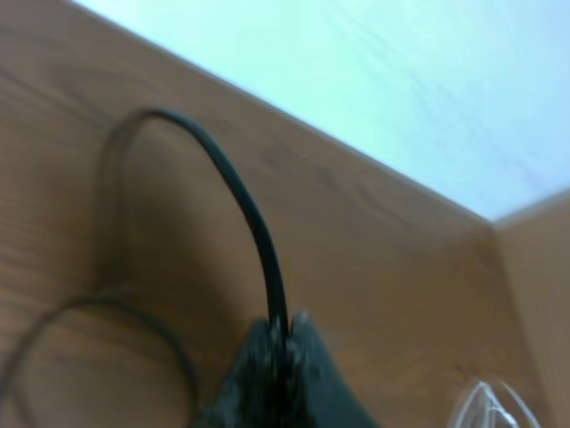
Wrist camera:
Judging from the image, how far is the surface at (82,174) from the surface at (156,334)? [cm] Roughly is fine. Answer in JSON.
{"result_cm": 15}
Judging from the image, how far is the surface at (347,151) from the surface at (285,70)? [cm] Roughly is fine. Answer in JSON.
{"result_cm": 17}
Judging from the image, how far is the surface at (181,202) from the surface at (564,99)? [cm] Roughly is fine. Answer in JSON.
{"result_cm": 51}
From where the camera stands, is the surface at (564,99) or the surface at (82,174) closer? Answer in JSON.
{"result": "surface at (82,174)"}
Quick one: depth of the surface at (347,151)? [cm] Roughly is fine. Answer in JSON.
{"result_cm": 60}
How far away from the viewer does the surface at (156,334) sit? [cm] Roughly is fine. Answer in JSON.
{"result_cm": 31}
